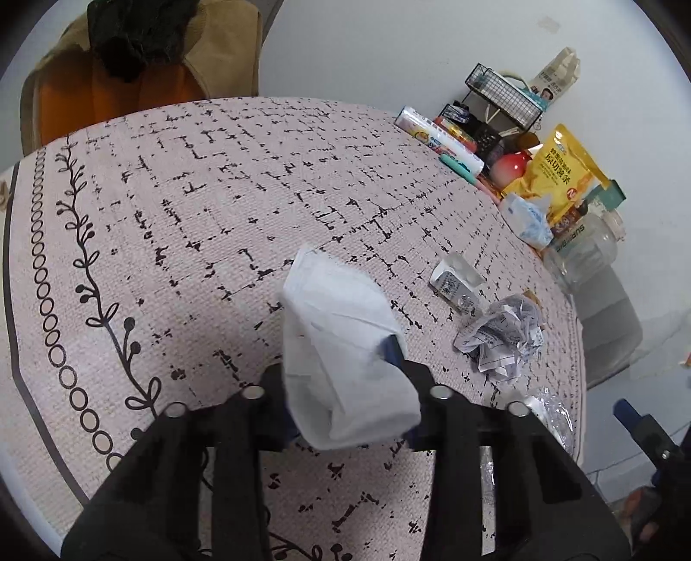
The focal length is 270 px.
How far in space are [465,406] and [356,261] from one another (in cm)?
13.1

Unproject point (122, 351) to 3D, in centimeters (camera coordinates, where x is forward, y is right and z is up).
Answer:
(8.4, -10.0, -3.4)

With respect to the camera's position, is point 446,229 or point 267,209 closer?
point 267,209

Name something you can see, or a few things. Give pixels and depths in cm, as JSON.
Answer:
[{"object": "patterned tablecloth", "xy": [195, 215], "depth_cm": 14.3}, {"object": "crumpled white tissue", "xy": [340, 345], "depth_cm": 9.0}]

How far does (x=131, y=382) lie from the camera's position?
0.262 ft

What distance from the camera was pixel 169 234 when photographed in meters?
0.128

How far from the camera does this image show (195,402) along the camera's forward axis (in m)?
0.091

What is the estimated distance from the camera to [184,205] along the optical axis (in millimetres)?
143

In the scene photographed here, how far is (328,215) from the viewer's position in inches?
7.84

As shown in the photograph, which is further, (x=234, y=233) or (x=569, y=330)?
(x=569, y=330)

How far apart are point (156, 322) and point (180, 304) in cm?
1.6

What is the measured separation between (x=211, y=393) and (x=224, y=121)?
9.85 inches

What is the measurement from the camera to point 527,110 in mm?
545

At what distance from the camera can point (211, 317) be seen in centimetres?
11.7

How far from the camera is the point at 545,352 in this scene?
0.257m

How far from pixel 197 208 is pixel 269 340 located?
3.81 inches

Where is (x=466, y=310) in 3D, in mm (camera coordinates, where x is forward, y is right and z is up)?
(208, 103, -28)

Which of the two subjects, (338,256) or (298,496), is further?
(338,256)
